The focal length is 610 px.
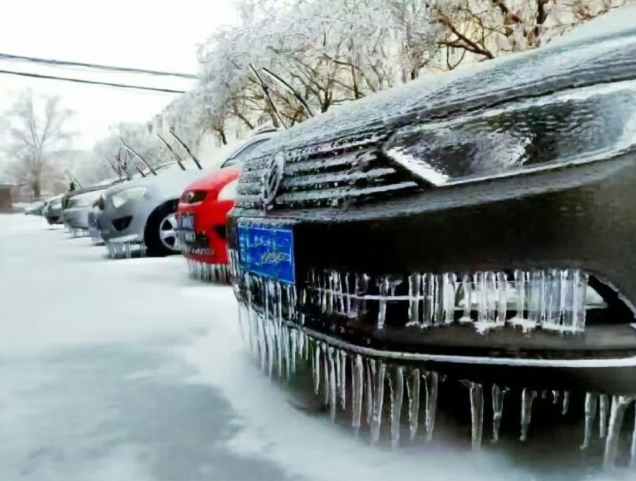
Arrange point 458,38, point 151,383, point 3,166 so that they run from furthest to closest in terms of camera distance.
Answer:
point 3,166
point 458,38
point 151,383

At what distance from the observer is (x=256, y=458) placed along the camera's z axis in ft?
4.91

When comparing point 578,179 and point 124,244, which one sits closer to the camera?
point 578,179

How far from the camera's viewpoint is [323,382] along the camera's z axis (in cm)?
200

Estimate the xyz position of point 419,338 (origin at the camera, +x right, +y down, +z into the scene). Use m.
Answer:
(0.22, 0.21, 1.31)

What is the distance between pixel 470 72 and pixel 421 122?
0.54 meters

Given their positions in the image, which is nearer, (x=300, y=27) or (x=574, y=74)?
(x=574, y=74)

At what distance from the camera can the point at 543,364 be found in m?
1.20

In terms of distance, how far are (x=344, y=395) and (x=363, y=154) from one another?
65 cm

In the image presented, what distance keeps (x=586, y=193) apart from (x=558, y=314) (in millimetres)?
243

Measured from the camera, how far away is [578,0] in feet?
28.4

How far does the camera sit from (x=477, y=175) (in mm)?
1267

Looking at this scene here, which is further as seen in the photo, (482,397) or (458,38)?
(458,38)

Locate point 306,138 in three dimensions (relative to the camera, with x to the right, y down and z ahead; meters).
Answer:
(-0.03, -0.30, 1.78)

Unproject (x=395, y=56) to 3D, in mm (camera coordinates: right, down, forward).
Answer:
(1326, -3141, 10377)

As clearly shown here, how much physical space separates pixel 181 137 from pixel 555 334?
1755 cm

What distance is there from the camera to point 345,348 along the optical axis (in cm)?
145

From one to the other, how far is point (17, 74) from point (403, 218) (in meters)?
14.4

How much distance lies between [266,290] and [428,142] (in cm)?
77

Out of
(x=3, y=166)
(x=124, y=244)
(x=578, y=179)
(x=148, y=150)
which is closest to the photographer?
(x=578, y=179)

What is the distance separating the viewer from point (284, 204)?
1.76m

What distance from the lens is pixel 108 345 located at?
2.70 meters

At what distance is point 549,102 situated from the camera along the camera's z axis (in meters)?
1.24
